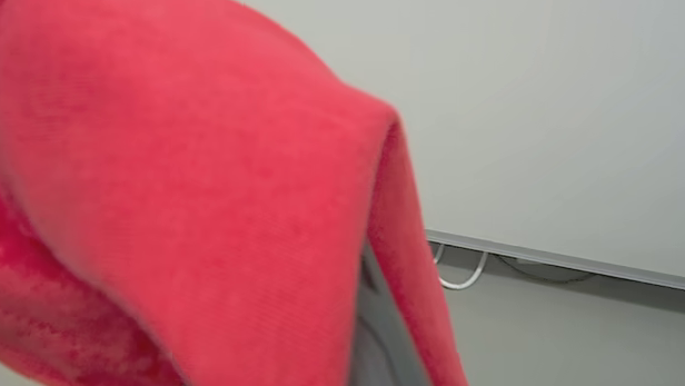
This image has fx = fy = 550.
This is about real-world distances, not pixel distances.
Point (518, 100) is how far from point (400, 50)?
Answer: 5.8 inches
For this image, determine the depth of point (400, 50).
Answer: 25.2 inches
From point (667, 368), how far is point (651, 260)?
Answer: 5.2 inches
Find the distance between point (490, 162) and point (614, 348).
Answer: 11.2 inches
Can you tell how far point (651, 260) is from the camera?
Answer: 27.4 inches
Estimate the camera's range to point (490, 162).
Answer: 27.1 inches
